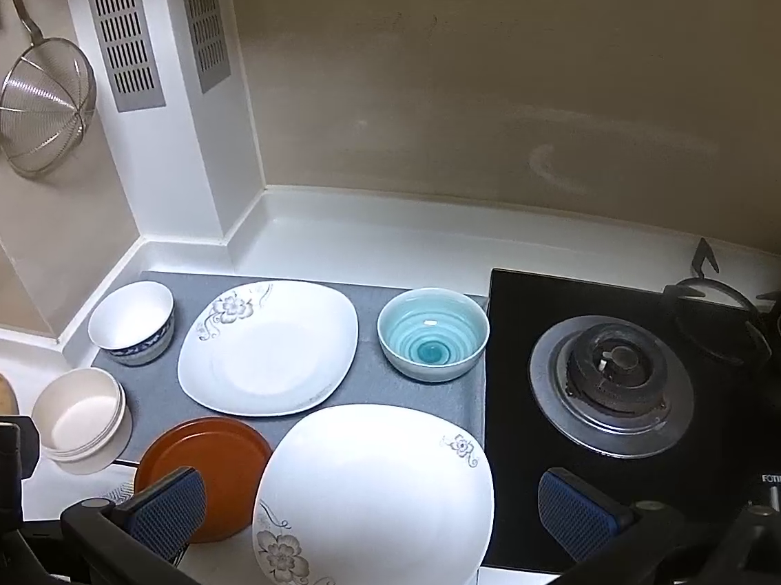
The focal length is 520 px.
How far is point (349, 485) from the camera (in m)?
0.485
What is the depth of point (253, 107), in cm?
67.6
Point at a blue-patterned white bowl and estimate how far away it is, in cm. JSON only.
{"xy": [132, 323], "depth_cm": 59.1}
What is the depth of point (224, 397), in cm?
54.5
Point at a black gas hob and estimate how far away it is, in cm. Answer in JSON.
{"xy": [616, 385], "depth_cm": 50.0}
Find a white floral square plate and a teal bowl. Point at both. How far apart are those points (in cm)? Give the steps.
White floral square plate: at (268, 347), depth ≈ 60.5 cm
Teal bowl: at (434, 334), depth ≈ 60.1 cm
Gap across the image ≈ 19.6 cm
Depth gap = 60.5 − 60.1 = 0.4 cm
Total distance = √(gap across the image² + depth gap²) = √(19.6² + 0.4²) = 19.6 cm
